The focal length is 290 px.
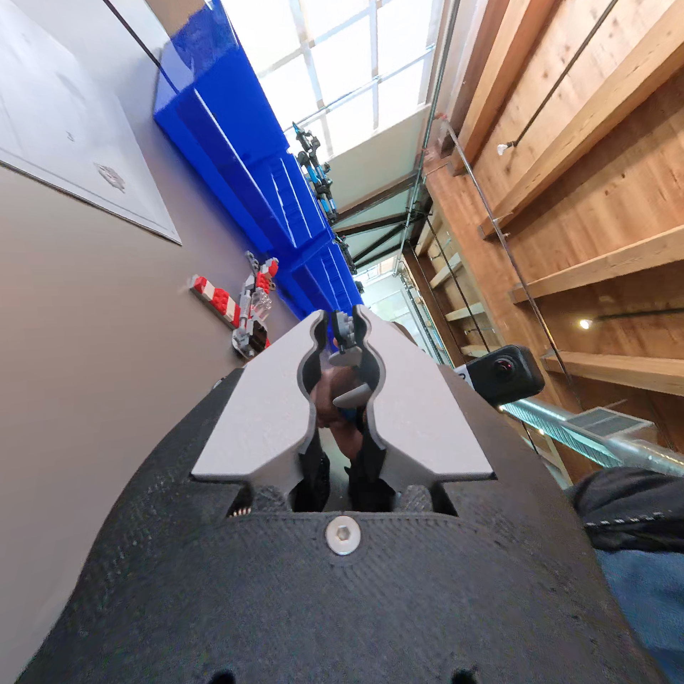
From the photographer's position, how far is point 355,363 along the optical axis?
226 millimetres

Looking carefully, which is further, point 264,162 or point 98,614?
point 264,162

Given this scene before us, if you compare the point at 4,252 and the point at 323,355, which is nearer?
the point at 4,252

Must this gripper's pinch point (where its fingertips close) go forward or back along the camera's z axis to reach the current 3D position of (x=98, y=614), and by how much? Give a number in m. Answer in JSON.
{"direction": "back", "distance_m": 0.108}

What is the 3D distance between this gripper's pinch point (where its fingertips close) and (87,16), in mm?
341

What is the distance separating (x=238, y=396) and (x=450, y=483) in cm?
6.0

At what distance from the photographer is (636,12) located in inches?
79.26

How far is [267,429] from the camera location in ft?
0.244

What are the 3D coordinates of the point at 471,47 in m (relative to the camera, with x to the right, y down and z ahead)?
(1.423, -3.231, 3.146)

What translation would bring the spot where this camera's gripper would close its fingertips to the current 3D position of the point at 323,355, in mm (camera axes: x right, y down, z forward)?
(-35, 41, 374)

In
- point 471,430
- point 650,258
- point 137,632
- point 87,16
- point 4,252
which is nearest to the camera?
point 137,632

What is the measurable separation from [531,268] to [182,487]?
536.4 centimetres

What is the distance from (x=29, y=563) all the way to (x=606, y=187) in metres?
4.068

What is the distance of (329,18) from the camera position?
2.521 m

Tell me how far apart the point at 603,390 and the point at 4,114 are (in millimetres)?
5388

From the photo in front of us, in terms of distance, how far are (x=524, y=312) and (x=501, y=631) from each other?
18.522 ft

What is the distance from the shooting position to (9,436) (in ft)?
0.275

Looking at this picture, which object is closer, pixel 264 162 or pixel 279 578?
pixel 279 578

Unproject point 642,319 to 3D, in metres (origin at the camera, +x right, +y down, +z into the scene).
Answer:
(3.153, -0.241, 3.011)

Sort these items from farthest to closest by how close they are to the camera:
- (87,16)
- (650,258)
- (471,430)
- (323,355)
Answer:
(650,258) → (323,355) → (87,16) → (471,430)

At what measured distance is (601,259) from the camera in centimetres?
281.8

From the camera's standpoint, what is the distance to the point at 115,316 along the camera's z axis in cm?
13.7

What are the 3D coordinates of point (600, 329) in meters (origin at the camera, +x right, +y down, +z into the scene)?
(3.261, -0.155, 3.626)

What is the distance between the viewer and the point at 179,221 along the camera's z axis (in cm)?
23.6

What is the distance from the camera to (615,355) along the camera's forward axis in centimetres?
356.2

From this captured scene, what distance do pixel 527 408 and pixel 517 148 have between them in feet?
12.034

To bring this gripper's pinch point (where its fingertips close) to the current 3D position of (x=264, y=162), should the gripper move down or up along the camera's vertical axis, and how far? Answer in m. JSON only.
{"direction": "up", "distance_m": 0.328}
